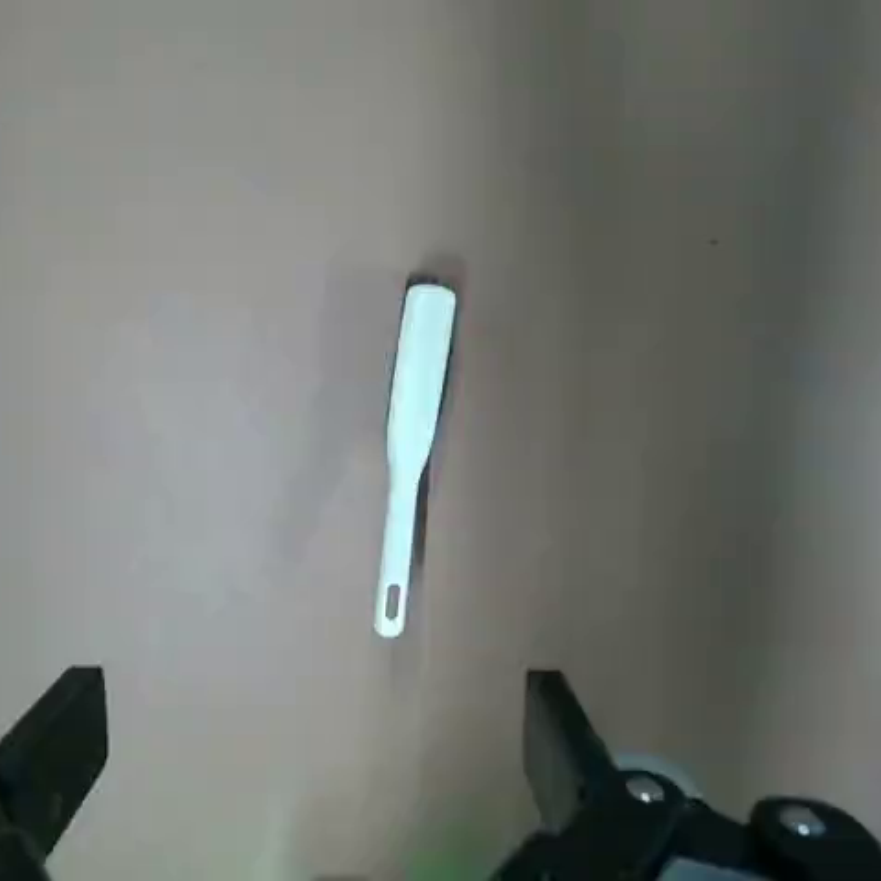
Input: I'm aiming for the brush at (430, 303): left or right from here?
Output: right
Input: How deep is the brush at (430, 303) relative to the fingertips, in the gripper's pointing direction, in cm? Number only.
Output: 40.2
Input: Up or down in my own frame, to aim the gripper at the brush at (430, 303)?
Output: up
